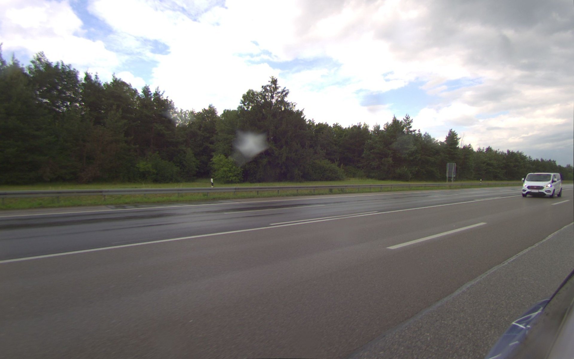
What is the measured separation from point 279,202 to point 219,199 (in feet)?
15.5

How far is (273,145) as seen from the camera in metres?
35.9

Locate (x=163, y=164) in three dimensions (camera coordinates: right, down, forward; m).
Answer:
(-13.32, -1.20, 32.95)

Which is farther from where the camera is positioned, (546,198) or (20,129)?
(20,129)

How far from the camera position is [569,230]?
838cm

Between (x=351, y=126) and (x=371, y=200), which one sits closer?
(x=371, y=200)

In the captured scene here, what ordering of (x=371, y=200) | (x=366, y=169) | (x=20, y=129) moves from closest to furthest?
(x=371, y=200)
(x=20, y=129)
(x=366, y=169)

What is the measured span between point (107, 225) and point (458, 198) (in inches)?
826

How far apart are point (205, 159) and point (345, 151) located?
32.3 metres

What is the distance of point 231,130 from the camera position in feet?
126

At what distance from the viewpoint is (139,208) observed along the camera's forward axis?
13.6m

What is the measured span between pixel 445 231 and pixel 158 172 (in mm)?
30707

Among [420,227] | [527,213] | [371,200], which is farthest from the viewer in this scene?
[371,200]

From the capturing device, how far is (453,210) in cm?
1354

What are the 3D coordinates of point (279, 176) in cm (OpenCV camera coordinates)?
(-51, 8, 4060)

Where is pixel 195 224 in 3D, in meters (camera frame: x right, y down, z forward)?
(-2.71, 1.44, 9.18)

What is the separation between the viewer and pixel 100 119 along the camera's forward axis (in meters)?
34.7

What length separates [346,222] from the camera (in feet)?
31.4

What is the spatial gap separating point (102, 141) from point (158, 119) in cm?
931

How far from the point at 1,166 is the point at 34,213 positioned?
19.6 metres

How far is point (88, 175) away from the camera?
28584mm

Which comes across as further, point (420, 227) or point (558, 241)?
point (420, 227)

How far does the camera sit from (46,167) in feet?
87.7
